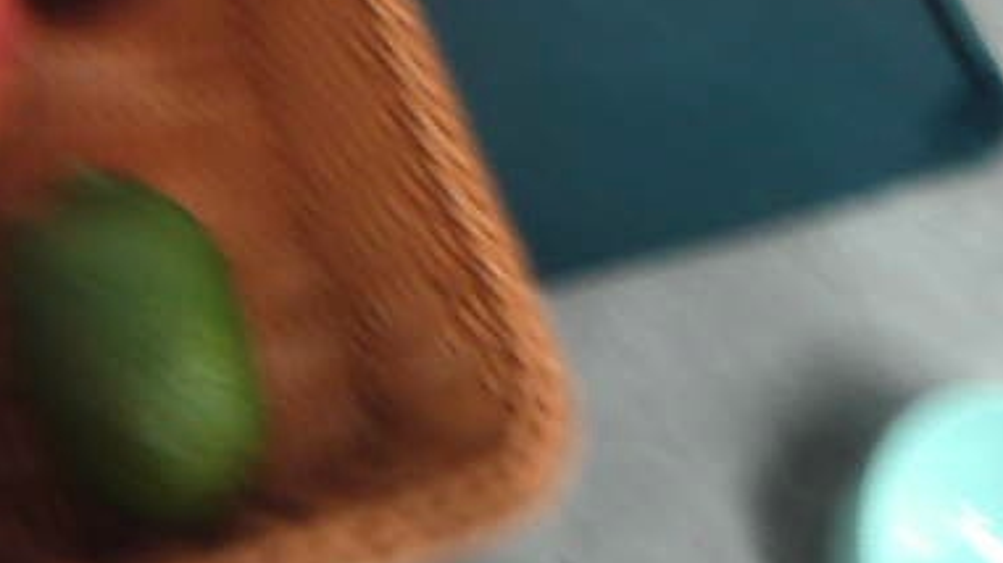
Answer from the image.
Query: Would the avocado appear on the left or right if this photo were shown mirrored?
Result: right
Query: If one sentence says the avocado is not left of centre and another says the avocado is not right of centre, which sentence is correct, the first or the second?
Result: the second
